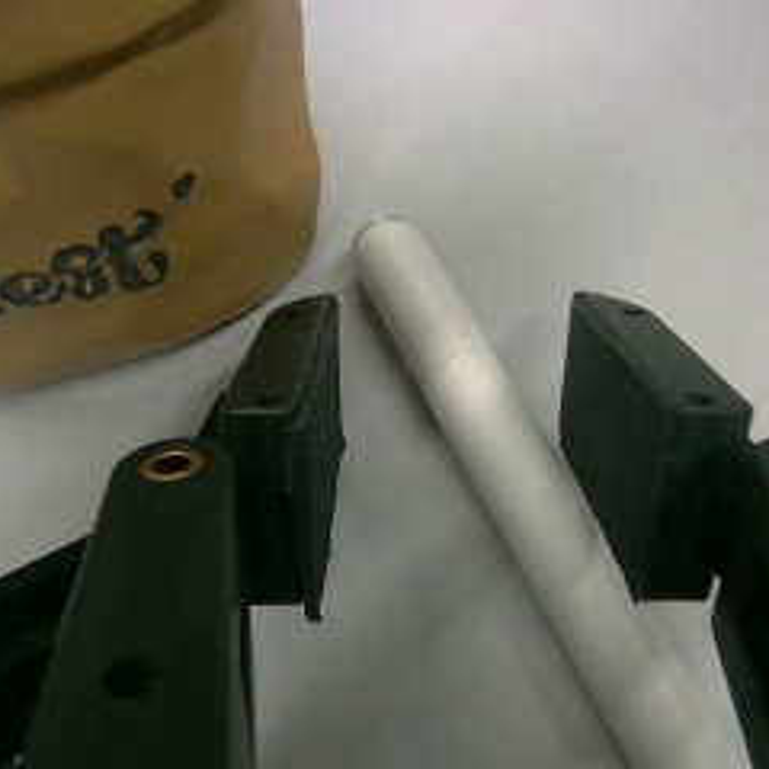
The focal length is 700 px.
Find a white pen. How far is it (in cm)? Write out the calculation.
Position in the image: (504, 488)
Edges: (498, 527), (573, 485)
Span in pixels = sqrt((573 - 498)^2 + (527 - 485)^2) = 86 px
Physical span ≈ 1.2 cm
Distance from the camera = focal length * physical span / span in pixels = 700 * 1.2 / 86 = 9.8 cm
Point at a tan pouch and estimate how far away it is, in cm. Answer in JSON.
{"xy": [30, 177], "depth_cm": 7.0}
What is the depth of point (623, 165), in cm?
13.3
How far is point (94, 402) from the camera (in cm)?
11.3
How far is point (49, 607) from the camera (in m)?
0.064
